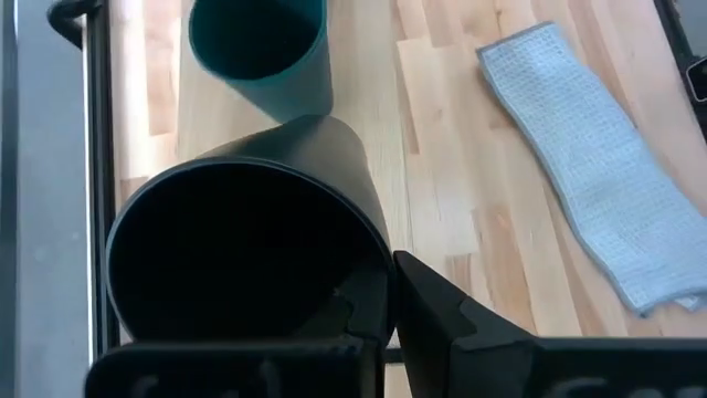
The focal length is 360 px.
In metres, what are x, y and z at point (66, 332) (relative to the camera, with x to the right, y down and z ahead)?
(-1.093, 0.490, 1.334)

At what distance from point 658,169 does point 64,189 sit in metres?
1.853

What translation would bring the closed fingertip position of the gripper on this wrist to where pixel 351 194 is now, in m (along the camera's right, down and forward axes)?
(-0.011, -0.021, -0.016)

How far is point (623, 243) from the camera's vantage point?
384mm

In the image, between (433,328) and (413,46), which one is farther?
(413,46)

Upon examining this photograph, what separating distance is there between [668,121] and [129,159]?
26.60 inches

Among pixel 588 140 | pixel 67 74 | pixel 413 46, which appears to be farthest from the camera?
pixel 67 74

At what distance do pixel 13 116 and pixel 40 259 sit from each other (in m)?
0.658

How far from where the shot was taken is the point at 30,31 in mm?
1610

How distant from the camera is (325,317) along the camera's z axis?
6.4 cm

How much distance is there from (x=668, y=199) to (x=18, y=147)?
2.121m

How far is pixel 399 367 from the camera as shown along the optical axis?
40.1 cm

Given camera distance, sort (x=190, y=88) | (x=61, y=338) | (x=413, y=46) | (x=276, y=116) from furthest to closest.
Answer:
(x=61, y=338)
(x=413, y=46)
(x=190, y=88)
(x=276, y=116)

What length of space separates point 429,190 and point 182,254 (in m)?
0.344

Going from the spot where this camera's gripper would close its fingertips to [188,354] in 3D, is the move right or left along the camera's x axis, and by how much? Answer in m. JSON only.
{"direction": "left", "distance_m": 0.027}

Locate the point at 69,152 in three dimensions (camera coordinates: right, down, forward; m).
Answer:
(-1.197, -0.209, 1.472)

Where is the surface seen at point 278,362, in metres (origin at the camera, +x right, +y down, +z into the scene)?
(-0.008, 0.016, 0.035)

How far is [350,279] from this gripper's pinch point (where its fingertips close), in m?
0.029

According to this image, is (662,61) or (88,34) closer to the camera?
(662,61)

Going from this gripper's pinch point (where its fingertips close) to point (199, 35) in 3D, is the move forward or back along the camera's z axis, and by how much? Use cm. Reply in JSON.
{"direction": "forward", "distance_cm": 9.9}

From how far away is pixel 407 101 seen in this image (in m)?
0.452

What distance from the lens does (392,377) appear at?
39.9 cm

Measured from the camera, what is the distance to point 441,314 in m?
0.066

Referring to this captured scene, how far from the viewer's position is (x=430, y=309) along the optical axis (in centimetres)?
6.8

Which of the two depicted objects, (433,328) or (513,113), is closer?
(433,328)

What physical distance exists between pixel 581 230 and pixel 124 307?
434 millimetres

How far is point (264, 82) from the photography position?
20.0 centimetres
